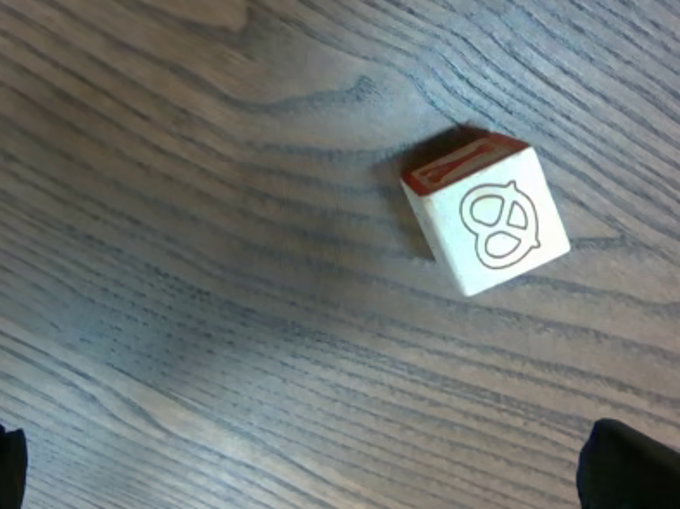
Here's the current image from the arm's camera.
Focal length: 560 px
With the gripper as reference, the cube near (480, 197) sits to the right.
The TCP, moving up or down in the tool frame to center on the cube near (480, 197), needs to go 24 millimeters up.
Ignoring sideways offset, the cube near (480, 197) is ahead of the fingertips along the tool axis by 60 millimeters.
